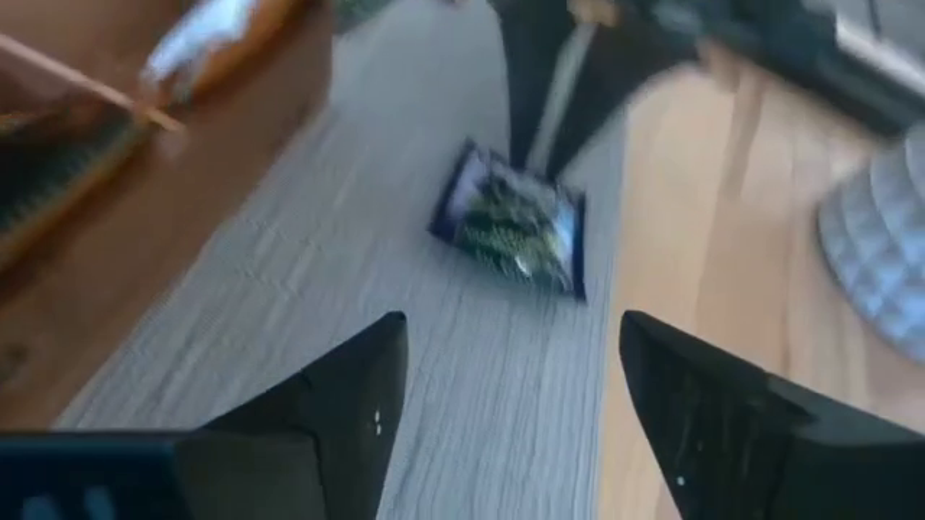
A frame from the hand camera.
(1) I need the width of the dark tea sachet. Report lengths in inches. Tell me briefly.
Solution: Something like 2.6 inches.
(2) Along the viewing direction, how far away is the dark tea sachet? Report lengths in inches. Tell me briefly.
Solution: Approximately 7.9 inches.
